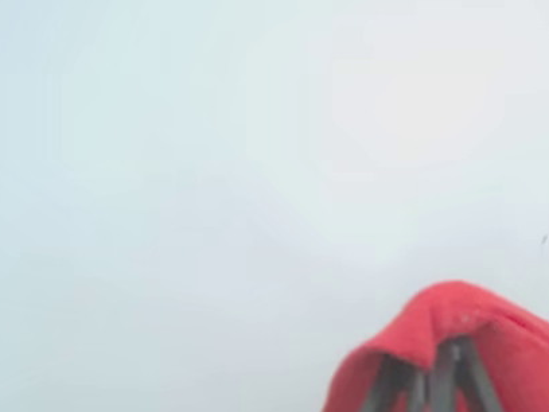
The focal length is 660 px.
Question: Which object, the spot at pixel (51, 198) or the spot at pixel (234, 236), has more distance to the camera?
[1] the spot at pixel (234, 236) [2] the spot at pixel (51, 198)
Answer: [1]

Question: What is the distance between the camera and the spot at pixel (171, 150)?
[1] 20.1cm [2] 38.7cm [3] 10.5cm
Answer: [2]

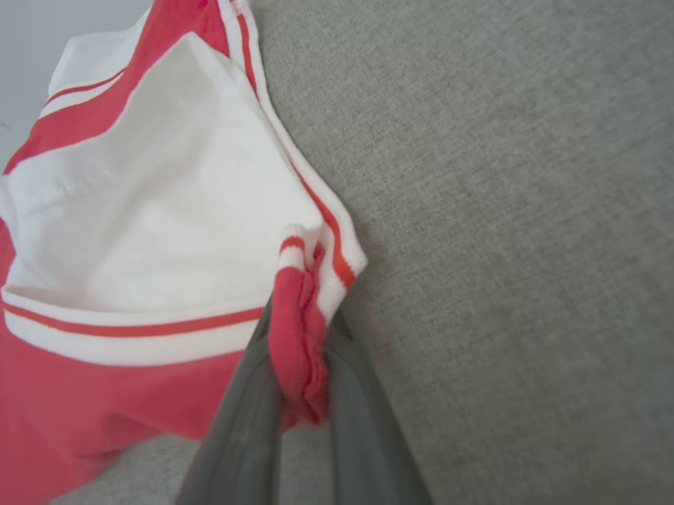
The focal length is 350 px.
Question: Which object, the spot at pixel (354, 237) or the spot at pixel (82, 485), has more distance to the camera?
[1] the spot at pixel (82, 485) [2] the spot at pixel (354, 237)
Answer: [1]

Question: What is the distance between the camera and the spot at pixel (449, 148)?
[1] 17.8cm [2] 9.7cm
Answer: [2]

